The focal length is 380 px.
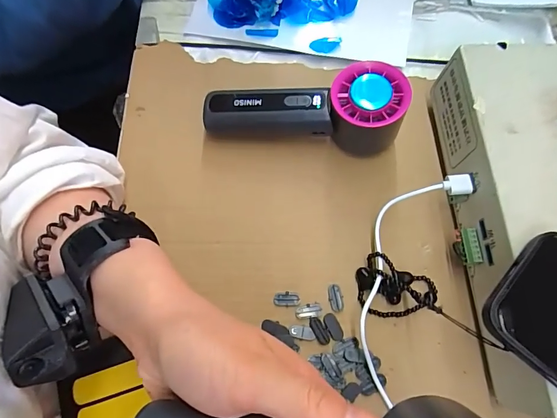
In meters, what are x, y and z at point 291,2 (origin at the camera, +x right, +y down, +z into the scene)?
(0.012, -0.196, 0.362)

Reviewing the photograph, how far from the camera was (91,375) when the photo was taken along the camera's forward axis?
0.260 meters

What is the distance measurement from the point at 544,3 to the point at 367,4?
184 millimetres

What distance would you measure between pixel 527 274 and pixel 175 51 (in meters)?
0.333

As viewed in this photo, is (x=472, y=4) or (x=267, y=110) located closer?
(x=267, y=110)

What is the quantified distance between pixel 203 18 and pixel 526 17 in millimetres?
318

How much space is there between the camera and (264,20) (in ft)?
1.177

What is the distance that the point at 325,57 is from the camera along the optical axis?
1.139ft

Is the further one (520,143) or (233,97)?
(233,97)

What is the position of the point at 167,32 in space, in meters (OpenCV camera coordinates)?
(-0.106, -0.169, 0.363)

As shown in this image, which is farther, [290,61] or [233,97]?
[290,61]

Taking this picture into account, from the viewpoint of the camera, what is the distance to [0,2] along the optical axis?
31.0 cm

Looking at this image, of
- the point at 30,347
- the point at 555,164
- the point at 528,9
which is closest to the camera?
the point at 30,347

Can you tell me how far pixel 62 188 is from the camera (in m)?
0.244

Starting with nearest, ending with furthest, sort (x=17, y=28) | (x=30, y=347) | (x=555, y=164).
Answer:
(x=30, y=347)
(x=555, y=164)
(x=17, y=28)

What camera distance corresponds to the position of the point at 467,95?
0.271 meters

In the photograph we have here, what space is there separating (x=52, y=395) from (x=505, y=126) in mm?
359

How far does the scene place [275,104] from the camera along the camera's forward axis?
29.3 cm

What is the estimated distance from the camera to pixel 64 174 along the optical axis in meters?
0.245

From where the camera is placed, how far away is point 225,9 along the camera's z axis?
353 millimetres

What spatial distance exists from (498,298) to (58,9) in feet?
1.321

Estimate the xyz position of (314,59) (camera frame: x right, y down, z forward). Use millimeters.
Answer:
(33, -137, 348)

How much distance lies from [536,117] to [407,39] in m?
0.153
